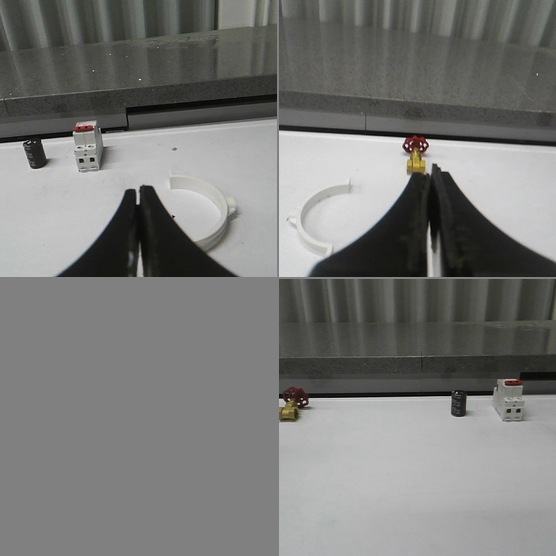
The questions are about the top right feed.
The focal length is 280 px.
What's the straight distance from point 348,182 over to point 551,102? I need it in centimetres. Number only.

46.3

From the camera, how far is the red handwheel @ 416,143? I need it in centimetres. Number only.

56.2

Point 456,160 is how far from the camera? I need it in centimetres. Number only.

57.8

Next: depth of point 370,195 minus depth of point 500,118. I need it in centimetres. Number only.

-11.6

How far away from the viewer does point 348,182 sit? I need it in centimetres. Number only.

47.5

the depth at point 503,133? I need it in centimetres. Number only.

64.0

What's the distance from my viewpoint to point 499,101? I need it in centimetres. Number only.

60.2

